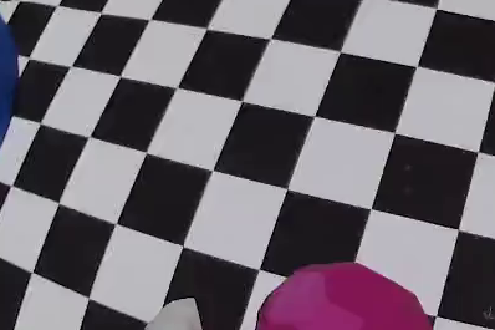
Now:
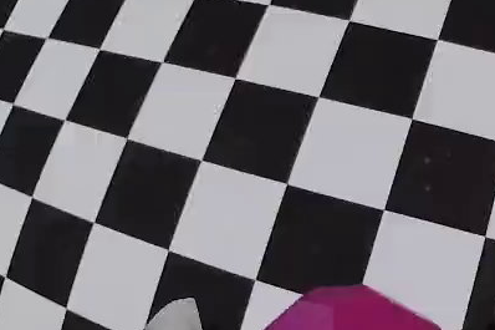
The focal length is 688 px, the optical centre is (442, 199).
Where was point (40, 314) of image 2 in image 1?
[64, 304]
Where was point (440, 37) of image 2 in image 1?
[420, 65]
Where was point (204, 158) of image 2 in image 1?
[215, 169]
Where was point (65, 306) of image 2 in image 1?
[88, 296]
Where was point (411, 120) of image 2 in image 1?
[394, 134]
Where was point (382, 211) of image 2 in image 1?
[369, 210]
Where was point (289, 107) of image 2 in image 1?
[288, 125]
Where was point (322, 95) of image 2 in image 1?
[318, 115]
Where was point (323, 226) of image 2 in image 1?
[319, 223]
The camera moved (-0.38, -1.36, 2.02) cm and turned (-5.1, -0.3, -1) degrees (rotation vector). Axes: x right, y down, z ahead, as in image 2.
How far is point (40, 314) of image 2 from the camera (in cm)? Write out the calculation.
In image 1: (64, 304)
Lens distortion: too large to triangulate
Depth by eye ~ 12.2 cm
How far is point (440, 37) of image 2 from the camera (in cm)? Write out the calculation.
In image 1: (420, 65)
Lens distortion: small
With the camera's turn undone = (420, 65) rotated by (5.1, 0.3, 1) degrees = (426, 0)
Disparity in y = 0 - 37 = -37 px
Pixels from centre = 0 - 199 = -199 px
Depth = (focal length * move down - pixels from centre * move ahead) / disparity = (688 * (-1.36) - (-199) * 2.02) / (-37) = (-935.68 - (-401.98)) / (-37) = -533.7 / (-37) = 14.4 cm
